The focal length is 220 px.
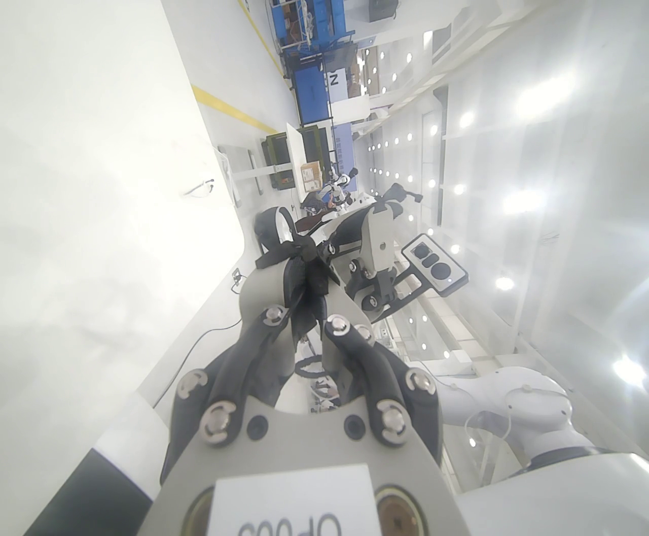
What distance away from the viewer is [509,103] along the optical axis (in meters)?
3.841

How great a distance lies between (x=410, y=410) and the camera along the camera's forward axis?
0.224 feet

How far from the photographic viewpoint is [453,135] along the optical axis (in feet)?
16.549

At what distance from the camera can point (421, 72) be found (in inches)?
203.44

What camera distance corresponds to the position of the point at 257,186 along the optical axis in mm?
2468

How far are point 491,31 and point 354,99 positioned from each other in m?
2.690

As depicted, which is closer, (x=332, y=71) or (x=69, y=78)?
(x=69, y=78)

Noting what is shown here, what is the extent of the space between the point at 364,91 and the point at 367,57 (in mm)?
685

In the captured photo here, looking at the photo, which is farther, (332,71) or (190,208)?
(332,71)

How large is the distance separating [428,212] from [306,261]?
698.1cm

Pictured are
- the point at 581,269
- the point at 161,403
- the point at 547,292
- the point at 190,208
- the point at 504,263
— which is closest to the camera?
the point at 190,208

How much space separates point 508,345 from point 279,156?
5456mm

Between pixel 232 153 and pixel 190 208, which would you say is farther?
pixel 232 153

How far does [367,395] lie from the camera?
0.228 ft

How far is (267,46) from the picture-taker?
3.676m

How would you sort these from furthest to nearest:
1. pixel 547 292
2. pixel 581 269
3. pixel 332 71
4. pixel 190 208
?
1. pixel 332 71
2. pixel 547 292
3. pixel 581 269
4. pixel 190 208

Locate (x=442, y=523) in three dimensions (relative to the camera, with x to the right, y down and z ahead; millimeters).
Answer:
(27, 53, 46)

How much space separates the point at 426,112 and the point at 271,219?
5.871 meters

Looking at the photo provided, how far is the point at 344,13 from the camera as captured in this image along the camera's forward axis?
3.984 meters

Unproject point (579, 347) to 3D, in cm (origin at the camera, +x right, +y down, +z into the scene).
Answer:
(401.0, 121.5, 339.0)

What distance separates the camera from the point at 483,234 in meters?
4.669

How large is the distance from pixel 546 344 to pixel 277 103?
6.134 meters

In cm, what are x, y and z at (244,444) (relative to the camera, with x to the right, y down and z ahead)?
(-1.7, 4.6, 5.8)
